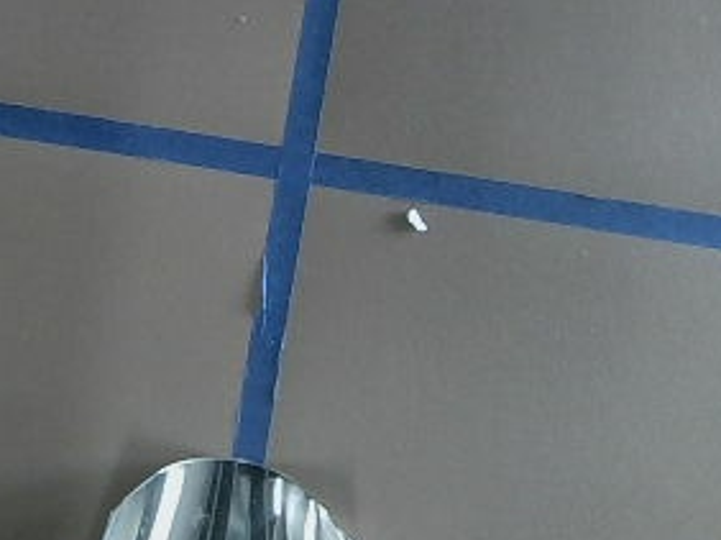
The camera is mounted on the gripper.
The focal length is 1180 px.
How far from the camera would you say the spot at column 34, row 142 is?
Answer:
13.5in.
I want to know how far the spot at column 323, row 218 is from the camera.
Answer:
14.0in.
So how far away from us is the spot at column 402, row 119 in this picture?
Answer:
14.1in.
